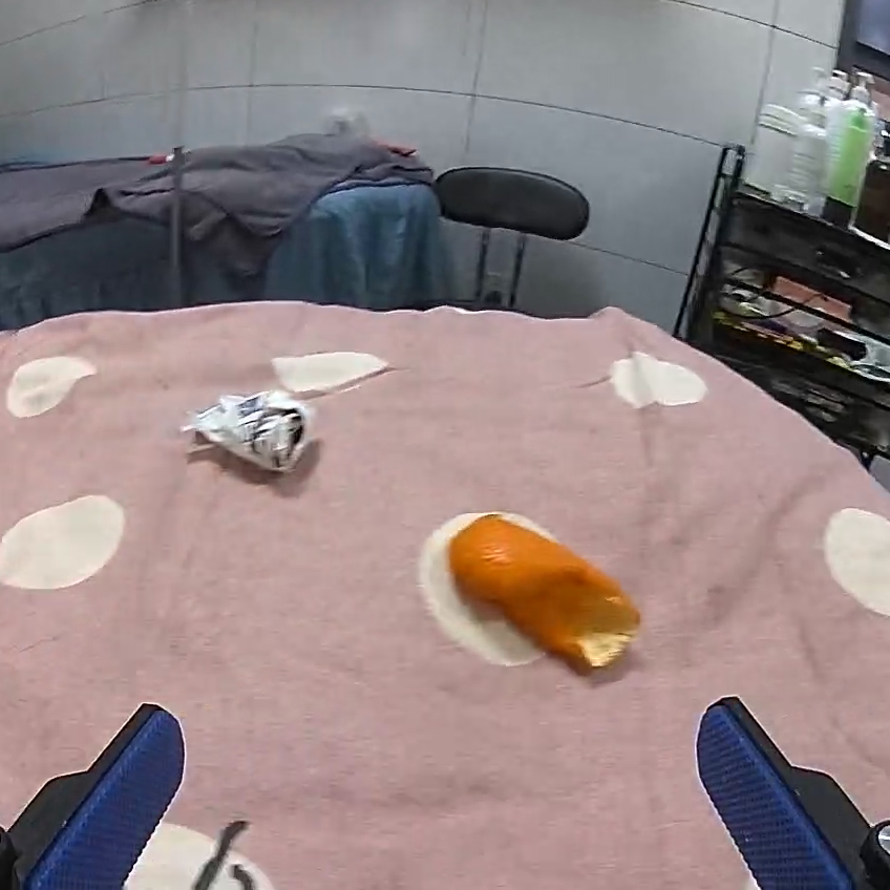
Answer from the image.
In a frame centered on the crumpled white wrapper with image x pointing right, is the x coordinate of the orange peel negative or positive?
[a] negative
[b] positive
[b]
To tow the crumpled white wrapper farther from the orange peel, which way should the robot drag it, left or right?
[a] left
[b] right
[a]
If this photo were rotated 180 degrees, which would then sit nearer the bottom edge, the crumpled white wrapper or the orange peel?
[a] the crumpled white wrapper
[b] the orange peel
[a]
